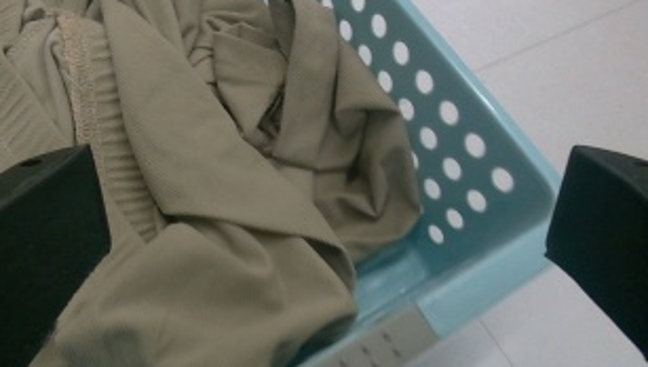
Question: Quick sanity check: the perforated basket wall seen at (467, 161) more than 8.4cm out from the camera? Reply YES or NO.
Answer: YES

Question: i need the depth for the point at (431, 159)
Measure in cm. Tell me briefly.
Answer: The point at (431, 159) has a depth from the camera of 18.0cm.

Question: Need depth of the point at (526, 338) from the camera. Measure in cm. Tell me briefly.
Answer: From the lens, the point at (526, 338) is about 20.5cm away.

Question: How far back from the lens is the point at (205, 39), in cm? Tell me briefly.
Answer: The point at (205, 39) has a depth from the camera of 20.6cm.

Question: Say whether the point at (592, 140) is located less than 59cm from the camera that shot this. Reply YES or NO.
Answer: YES

